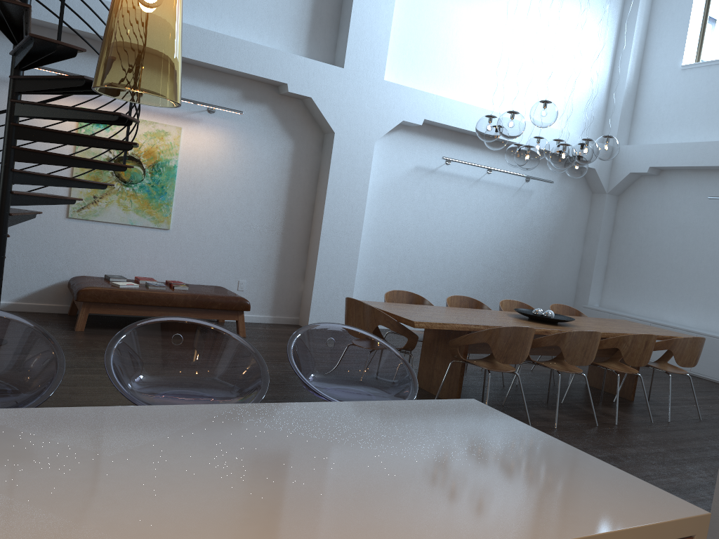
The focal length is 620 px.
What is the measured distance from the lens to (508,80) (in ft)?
31.2

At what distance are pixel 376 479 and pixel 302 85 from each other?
678 cm

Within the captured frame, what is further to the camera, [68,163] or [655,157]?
[655,157]

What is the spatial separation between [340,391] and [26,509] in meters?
1.42

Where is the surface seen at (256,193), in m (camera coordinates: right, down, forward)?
(-1.29, -0.96, 7.81)

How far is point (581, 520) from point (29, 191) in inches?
243

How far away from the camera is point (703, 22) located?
992 centimetres

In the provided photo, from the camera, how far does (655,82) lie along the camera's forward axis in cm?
1022

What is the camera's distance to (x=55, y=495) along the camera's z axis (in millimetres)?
1149

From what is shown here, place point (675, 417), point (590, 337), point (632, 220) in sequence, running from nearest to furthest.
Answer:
point (590, 337) < point (675, 417) < point (632, 220)

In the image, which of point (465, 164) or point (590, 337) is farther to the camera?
point (465, 164)

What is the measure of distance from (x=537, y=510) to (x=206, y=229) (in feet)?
21.8

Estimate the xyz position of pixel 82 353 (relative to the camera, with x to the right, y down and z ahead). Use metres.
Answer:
(-2.39, 0.72, 5.37)

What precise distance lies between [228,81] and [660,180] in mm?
6929

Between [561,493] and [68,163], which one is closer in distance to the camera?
[561,493]

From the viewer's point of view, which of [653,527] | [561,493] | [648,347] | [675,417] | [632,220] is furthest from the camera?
[632,220]

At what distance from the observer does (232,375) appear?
221cm

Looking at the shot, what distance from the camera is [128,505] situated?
115cm

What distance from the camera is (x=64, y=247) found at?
682 centimetres

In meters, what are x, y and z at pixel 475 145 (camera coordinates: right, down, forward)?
(1.74, -1.87, 9.38)

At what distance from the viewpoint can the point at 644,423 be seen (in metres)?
5.73

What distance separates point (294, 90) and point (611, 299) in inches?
255

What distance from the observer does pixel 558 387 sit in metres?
5.24
